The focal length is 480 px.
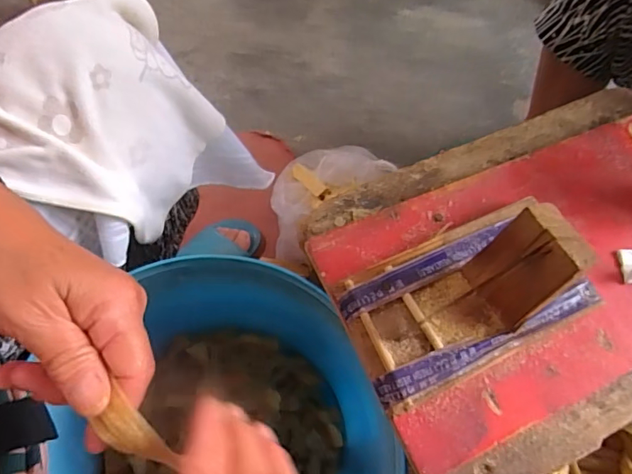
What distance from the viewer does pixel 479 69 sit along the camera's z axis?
1.020 m

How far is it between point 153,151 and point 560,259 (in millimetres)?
337

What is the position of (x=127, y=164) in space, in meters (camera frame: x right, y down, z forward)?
(-0.160, -0.062, 0.408)

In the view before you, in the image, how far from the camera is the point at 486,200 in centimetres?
36.0

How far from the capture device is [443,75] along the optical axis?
1.008 m

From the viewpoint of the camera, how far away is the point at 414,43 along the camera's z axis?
103.2cm

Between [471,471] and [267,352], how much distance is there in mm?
333

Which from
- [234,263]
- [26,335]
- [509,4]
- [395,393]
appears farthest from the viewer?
[509,4]

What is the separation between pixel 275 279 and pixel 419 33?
83.4cm

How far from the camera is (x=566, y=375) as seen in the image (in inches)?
12.27

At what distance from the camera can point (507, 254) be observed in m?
0.276

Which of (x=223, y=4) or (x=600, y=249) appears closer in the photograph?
(x=600, y=249)

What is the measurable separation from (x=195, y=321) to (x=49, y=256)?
32.3cm

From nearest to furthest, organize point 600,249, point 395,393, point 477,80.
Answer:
point 395,393 < point 600,249 < point 477,80

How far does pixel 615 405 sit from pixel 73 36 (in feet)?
1.542

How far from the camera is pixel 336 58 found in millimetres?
1006

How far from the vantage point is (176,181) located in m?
0.473

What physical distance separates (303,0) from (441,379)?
0.990m

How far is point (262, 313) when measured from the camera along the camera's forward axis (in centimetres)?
52.1

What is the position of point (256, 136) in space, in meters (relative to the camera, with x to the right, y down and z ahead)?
(-0.112, -0.188, 0.895)

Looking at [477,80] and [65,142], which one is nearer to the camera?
[65,142]

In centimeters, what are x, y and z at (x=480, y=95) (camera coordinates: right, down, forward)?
(33.4, -28.7, 97.5)

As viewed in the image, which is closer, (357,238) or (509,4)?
(357,238)
